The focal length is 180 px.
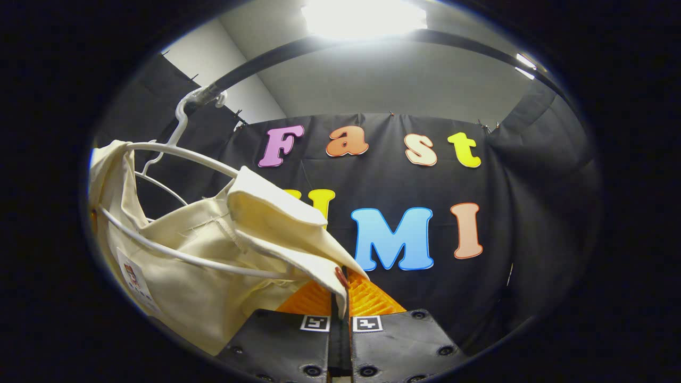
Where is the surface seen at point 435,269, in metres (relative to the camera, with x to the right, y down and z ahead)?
(0.376, 0.336, 0.550)

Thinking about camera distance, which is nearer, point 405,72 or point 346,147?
point 346,147

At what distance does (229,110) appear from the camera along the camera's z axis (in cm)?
95.8

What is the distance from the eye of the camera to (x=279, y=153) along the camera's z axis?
36.30 inches

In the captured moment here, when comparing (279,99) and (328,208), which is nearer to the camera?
(328,208)

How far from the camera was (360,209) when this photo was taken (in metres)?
0.718

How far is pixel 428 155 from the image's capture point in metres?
0.773

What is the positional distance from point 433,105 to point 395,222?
2265 mm

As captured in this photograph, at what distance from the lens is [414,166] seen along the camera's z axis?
75.9 centimetres

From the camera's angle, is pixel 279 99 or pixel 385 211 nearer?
pixel 385 211

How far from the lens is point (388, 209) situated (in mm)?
694

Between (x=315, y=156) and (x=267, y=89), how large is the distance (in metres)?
2.071

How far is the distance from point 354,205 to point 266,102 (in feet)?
7.672

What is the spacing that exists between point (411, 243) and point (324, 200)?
0.434 m

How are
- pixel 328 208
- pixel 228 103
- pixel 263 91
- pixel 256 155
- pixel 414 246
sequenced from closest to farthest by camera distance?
pixel 414 246 → pixel 328 208 → pixel 256 155 → pixel 228 103 → pixel 263 91

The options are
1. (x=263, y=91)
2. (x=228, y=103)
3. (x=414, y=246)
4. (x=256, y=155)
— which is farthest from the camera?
(x=263, y=91)

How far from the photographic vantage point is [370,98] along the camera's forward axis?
6.628 feet

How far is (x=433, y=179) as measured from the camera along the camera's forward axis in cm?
71.3

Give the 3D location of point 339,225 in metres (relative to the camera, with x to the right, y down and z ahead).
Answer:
(-0.010, 0.143, 0.710)

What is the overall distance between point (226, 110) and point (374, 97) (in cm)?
188.6

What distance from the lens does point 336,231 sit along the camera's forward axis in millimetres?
702

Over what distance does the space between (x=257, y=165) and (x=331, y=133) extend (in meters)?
0.490

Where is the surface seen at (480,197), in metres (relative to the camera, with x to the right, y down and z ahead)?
(0.668, 0.011, 0.625)
